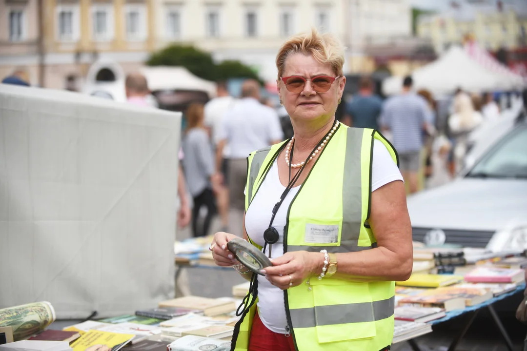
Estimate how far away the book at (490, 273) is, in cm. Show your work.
Opposite edges: (464, 275), (523, 275)
Actual size ≈ 37.6 cm
Size in the image = 523 − 464 = 59 px
Focal length ≈ 740 px
Distance from the camera = focal length × actual size / size in the image = 740 × 37.6 / 59 = 471.6 cm
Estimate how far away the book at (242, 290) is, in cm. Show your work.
Opposite edges: (231, 289), (248, 289)
Actual size ≈ 10.6 cm
Size in the image = 248 − 231 = 17 px
Distance from the camera = focal length × actual size / size in the image = 740 × 10.6 / 17 = 461.4 cm
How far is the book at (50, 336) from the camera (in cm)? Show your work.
Opposite edges: (27, 339), (80, 335)
Actual size ≈ 25.5 cm
Size in the image = √((80 − 27)² + (339 − 335)²) = 53 px
Distance from the camera = focal length × actual size / size in the image = 740 × 25.5 / 53 = 356.0 cm
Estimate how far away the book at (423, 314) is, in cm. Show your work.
Opposite edges: (394, 311), (445, 315)
Actual size ≈ 27.5 cm
Size in the image = √((445 − 394)² + (315 − 311)²) = 51 px
Distance from the camera = focal length × actual size / size in the image = 740 × 27.5 / 51 = 399.0 cm
